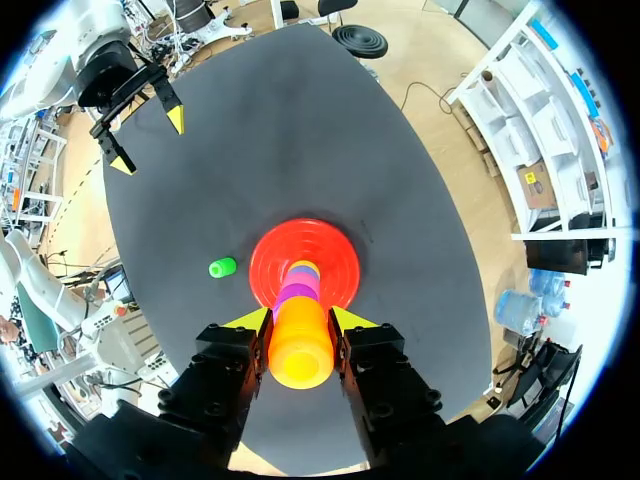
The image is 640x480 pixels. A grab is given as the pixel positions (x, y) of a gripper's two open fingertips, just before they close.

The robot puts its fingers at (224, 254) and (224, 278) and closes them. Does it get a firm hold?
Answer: Yes

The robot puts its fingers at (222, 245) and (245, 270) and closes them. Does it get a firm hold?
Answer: No

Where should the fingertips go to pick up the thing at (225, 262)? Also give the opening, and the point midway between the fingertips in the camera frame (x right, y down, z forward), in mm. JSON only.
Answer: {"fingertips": [[220, 253], [229, 280]], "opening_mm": 45, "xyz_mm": [-130, 52, 312]}

